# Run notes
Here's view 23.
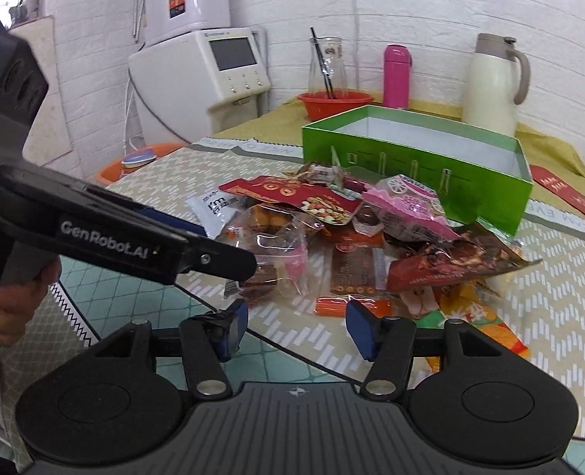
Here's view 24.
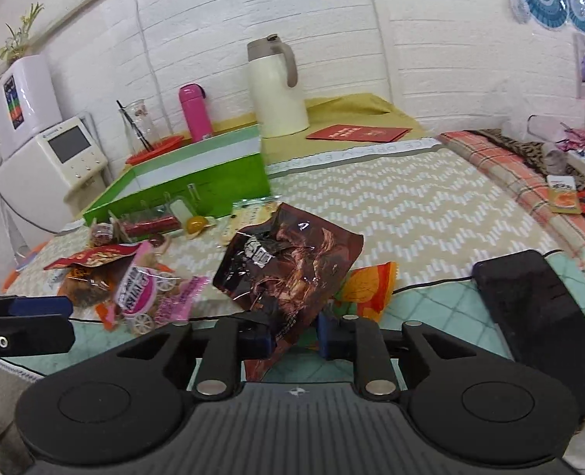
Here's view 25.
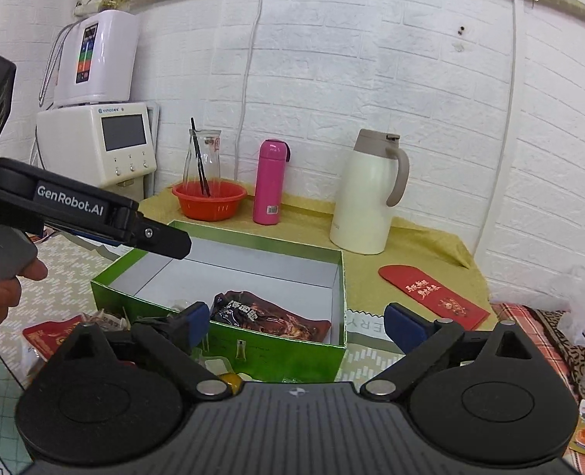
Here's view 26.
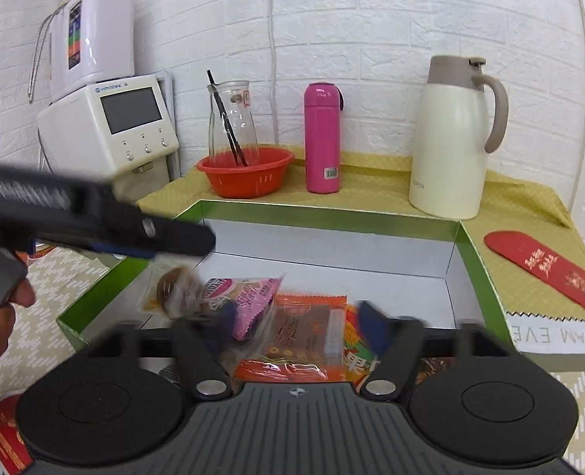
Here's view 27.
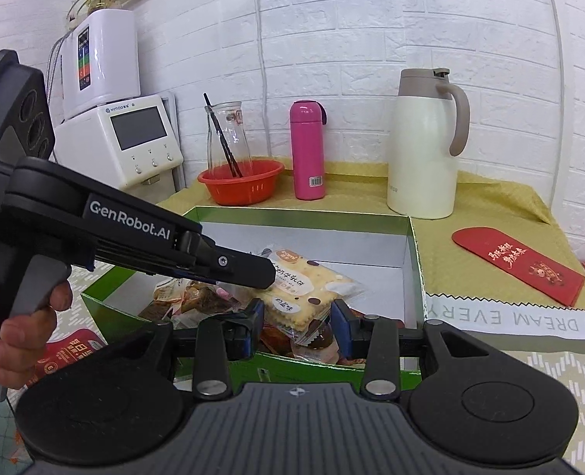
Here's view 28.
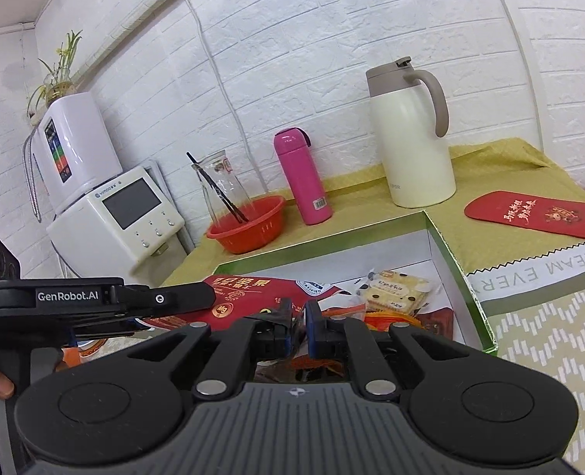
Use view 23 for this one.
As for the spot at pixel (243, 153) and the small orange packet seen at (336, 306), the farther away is the spot at pixel (243, 153).
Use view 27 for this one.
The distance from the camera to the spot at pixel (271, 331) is seven inches.
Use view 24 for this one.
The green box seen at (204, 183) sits thirteen inches from the camera.
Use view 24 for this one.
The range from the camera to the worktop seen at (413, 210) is eleven inches.
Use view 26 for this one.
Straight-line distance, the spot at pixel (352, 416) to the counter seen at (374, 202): eighteen inches.
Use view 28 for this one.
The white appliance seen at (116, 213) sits twenty-four inches from the camera.
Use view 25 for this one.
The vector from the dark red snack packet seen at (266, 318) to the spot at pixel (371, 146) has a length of fifteen inches.
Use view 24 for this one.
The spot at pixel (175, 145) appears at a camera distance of twenty-seven inches.
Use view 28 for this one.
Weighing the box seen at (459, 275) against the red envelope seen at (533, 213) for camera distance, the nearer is the box.
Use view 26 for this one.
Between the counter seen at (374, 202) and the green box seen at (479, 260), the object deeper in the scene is the counter.
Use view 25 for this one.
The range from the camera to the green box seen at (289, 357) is nine inches.
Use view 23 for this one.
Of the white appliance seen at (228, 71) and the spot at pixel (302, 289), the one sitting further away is the white appliance seen at (228, 71).
